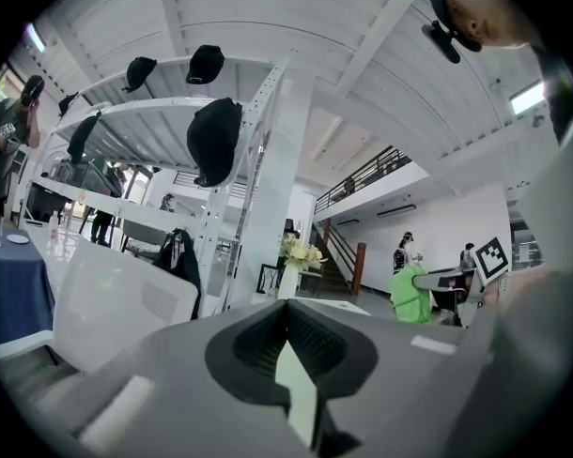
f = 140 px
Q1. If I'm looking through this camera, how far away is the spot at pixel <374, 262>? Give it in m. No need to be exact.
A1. About 3.86 m

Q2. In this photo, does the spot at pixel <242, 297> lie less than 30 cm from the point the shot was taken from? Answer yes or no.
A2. No

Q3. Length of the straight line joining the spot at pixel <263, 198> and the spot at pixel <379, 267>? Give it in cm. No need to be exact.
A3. About 424 cm

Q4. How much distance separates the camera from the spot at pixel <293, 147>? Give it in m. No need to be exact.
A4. About 0.90 m

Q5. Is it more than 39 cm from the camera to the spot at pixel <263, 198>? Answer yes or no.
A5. Yes

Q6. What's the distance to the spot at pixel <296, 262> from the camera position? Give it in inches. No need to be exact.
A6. About 24 in

